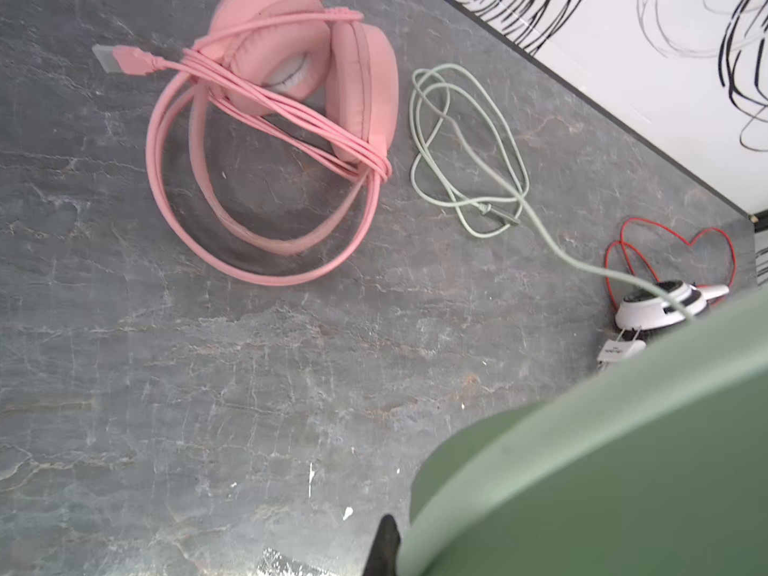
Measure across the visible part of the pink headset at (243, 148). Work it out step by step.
Real size ~ 19.8 cm
Edge pixels: (150, 182), (398, 92)
Size in the image = sqrt((398 - 150)**2 + (182 - 92)**2) = 264 px
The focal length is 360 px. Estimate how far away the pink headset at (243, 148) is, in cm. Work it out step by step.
Distance from the camera = focal length * real size / size in the image = 360 * 19.8 / 264 = 27.0 cm
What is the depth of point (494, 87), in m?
0.468
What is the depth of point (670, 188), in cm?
61.5
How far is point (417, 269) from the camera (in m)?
0.383
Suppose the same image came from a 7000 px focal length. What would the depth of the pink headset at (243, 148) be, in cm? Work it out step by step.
Distance from the camera = focal length * real size / size in the image = 7000 * 19.8 / 264 = 525.0 cm
